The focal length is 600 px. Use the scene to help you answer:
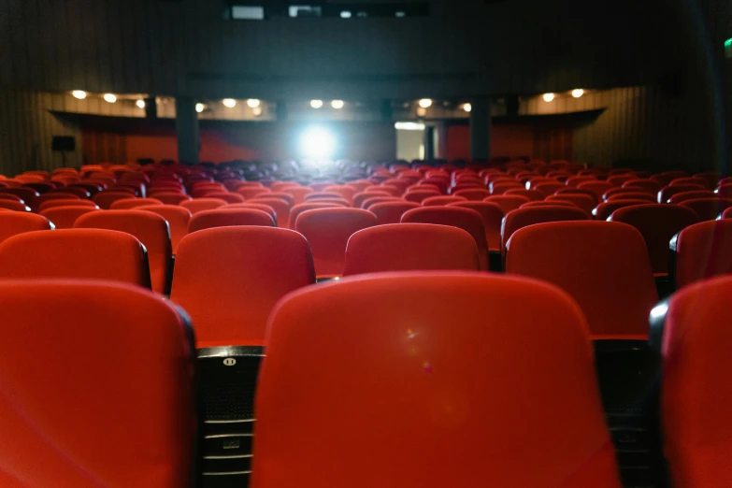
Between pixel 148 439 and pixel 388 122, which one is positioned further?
pixel 388 122

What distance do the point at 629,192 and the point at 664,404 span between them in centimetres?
534

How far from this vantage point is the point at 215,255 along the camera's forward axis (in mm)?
2713

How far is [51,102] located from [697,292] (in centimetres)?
2123

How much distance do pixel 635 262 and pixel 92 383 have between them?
218 centimetres

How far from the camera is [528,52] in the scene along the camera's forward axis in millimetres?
19500

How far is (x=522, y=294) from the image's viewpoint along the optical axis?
3.57 feet

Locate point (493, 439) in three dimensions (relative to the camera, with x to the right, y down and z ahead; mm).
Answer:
(225, 347, 1066)

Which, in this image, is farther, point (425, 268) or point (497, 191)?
point (497, 191)

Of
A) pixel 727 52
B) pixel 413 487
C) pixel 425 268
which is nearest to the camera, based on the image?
pixel 413 487

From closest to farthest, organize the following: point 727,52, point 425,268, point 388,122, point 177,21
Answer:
1. point 425,268
2. point 727,52
3. point 177,21
4. point 388,122

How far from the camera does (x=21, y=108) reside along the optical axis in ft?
57.3

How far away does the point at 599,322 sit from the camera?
258cm

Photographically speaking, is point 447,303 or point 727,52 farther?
point 727,52

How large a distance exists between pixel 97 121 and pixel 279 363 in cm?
2408

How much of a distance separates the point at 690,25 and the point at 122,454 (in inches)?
624

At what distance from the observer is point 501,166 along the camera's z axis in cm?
1596

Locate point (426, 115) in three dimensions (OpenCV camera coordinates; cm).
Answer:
(248, -525, 2458)

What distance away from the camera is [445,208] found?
3975 millimetres

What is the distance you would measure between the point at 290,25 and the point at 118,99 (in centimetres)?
696

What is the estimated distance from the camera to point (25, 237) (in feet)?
7.80

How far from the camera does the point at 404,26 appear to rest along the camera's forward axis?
20.3m

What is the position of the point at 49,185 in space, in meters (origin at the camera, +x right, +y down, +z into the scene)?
(-4.33, -0.80, 8.22)
